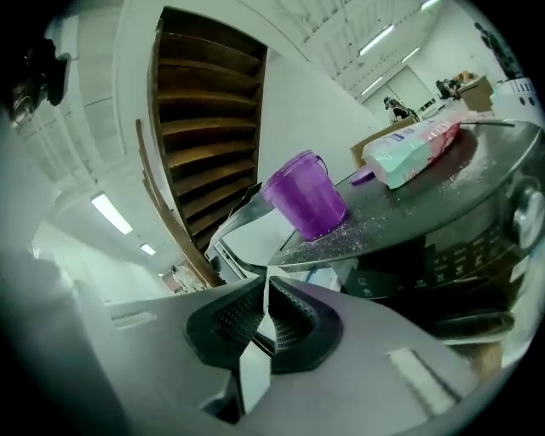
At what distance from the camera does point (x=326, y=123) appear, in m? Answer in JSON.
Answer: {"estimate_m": 1.197}
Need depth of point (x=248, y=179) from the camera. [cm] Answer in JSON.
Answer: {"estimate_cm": 196.8}
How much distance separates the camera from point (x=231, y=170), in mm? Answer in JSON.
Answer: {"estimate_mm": 1545}
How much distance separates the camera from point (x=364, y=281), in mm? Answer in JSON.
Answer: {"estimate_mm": 149}
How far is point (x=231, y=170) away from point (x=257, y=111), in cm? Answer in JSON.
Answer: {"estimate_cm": 85.4}
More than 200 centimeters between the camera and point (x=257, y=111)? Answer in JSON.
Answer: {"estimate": false}
